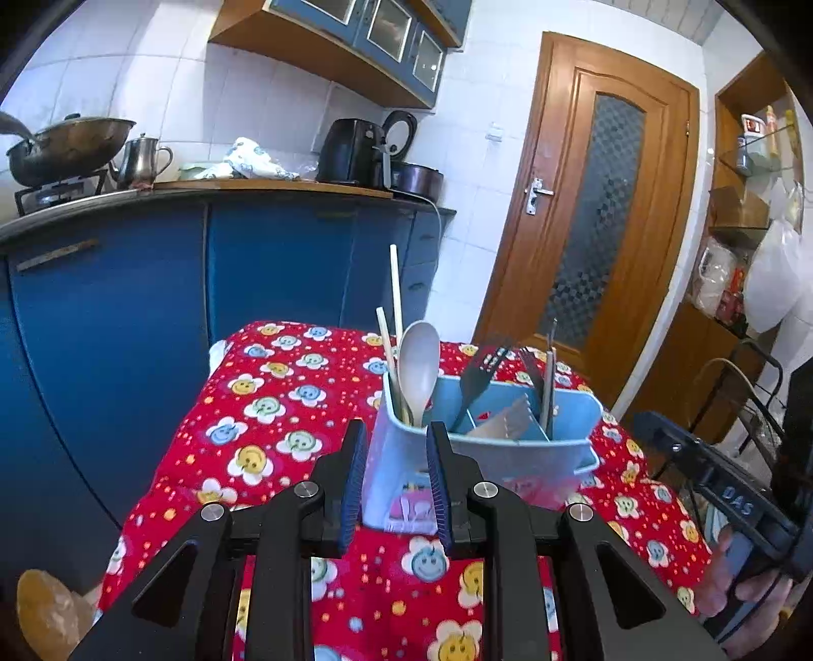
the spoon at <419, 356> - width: 0.027 m
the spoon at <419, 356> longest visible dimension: 0.063 m
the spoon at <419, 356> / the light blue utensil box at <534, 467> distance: 0.109 m
